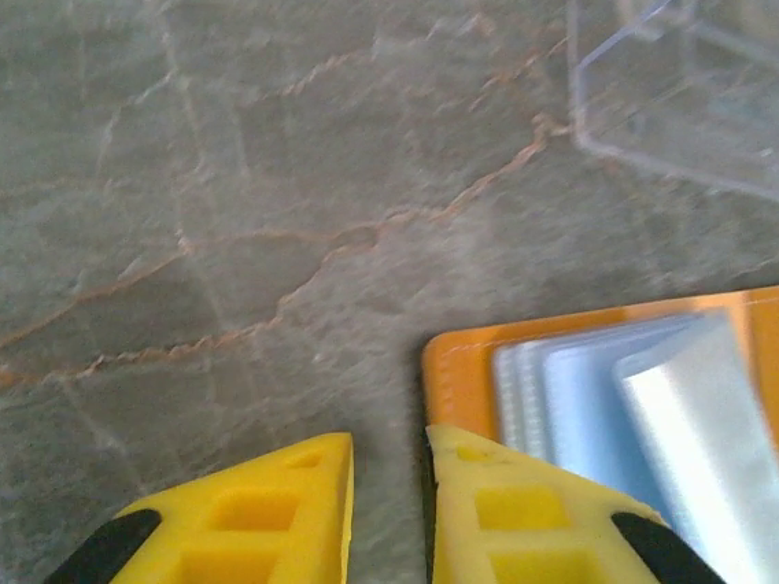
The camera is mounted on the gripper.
Along the gripper's pointing direction, the orange cover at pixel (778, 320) lies ahead of the fingertips by 0.06 meters.
To reach the orange cover, the hand has to go right.
